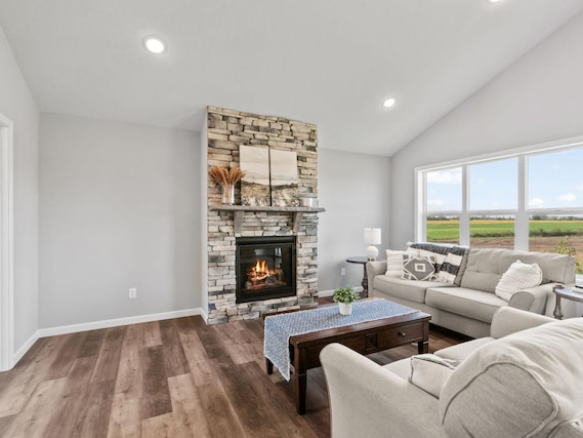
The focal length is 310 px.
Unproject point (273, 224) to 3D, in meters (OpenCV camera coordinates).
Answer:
(-0.24, 0.07, 4.16)

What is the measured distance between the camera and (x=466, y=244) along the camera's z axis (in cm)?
456

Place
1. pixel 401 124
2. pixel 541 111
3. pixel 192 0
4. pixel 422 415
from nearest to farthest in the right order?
pixel 422 415, pixel 192 0, pixel 541 111, pixel 401 124

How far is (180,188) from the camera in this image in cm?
404

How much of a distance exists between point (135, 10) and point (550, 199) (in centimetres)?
476

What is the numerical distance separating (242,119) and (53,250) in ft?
8.53

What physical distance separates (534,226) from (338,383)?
3.77 meters

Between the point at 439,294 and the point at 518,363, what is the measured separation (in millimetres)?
2873

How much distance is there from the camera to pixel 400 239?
215 inches

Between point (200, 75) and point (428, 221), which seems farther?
point (428, 221)

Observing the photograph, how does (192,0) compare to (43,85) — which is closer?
(192,0)

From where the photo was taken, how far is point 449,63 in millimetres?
3581

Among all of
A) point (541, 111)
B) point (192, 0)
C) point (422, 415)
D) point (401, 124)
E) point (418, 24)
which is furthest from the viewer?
point (401, 124)

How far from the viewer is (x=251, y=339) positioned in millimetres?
3311

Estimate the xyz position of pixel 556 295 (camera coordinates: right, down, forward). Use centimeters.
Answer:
(241, 70, 276)

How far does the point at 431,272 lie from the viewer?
3869 mm

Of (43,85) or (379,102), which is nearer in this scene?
(43,85)

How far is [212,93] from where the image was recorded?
3.52 meters

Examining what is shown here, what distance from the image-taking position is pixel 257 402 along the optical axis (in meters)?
2.17

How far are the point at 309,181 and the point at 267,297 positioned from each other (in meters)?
1.72

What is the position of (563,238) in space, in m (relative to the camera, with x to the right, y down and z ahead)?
(3.19, 0.23, 3.56)

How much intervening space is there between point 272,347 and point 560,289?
2.66 meters

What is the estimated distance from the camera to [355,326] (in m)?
2.34
